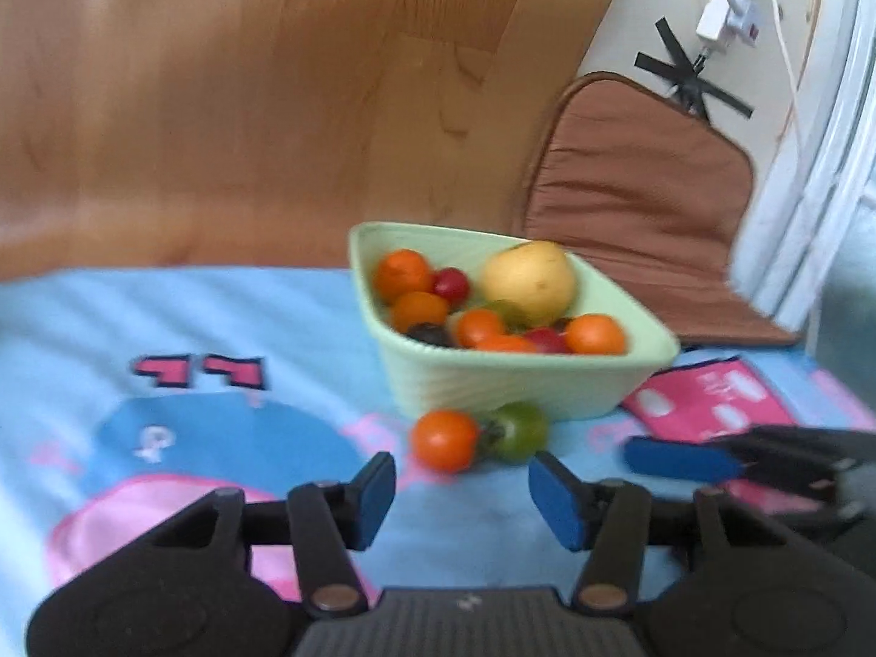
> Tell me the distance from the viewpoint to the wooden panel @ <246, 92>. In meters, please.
Close to 0.273 meters.
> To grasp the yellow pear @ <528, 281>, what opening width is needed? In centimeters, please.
My estimate is 6.2 centimeters.
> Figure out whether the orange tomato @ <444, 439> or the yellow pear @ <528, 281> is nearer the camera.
The closer one is the orange tomato.
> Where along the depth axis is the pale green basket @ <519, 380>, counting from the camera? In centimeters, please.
I'd say 19.8 centimeters.
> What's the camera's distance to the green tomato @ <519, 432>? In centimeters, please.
It's about 19.7 centimeters away.
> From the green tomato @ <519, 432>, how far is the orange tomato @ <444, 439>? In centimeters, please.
Best guess: 3.5 centimeters.
